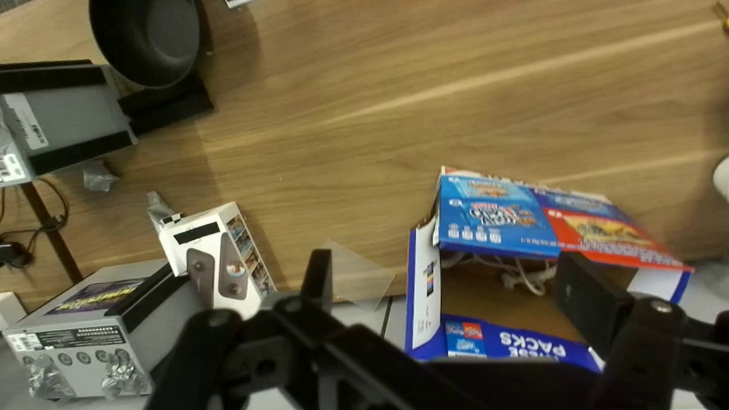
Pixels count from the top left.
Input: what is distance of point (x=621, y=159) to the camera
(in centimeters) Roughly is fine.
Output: 58 centimeters
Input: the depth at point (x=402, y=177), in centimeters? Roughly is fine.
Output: 65 centimeters
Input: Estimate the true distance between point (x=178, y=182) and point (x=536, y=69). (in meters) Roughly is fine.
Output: 0.60 meters
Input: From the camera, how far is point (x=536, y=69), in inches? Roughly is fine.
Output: 22 inches
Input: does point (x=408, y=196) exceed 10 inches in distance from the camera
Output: Yes
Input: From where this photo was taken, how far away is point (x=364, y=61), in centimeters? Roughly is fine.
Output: 60 centimeters
